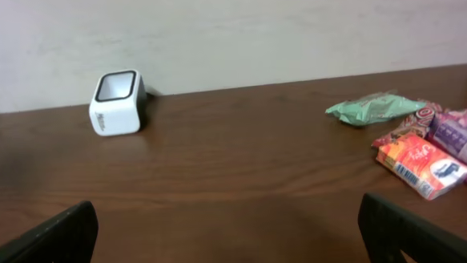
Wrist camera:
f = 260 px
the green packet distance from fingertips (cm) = 40.0
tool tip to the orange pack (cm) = 30.4
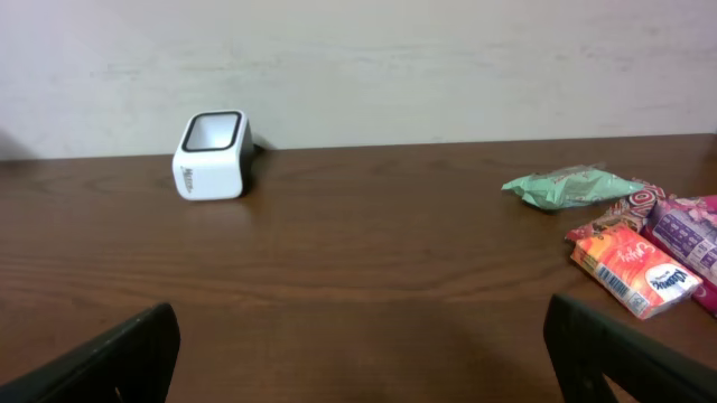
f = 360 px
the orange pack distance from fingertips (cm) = 30.5
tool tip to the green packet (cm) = 39.7
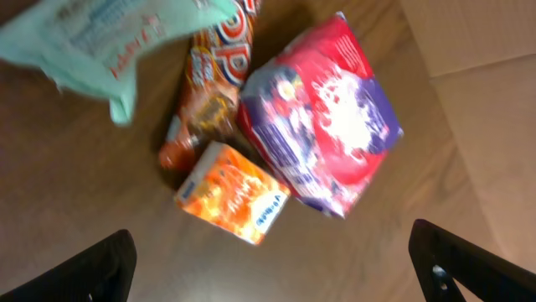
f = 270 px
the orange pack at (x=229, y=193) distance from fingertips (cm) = 10.7
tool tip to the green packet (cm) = 15.6
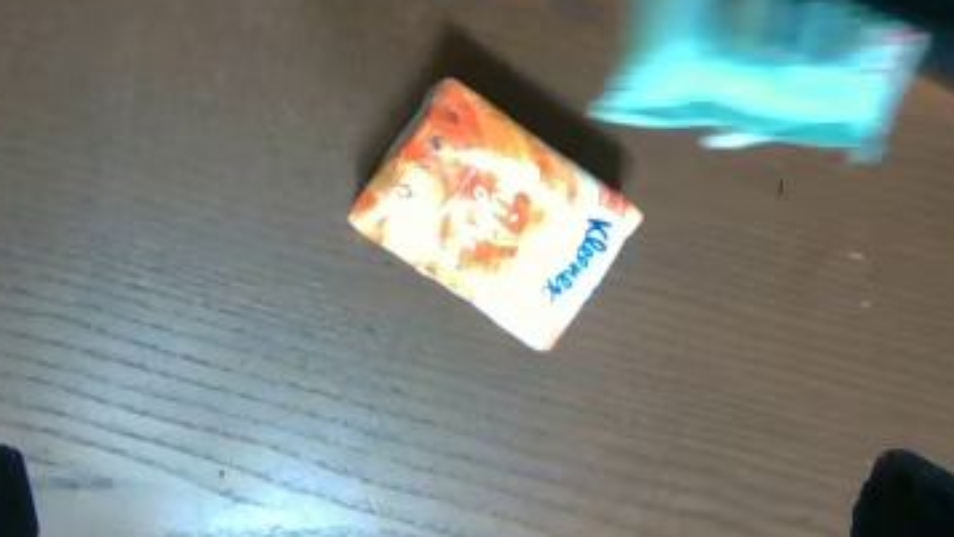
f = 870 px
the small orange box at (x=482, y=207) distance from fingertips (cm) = 16.4
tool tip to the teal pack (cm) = 16.2
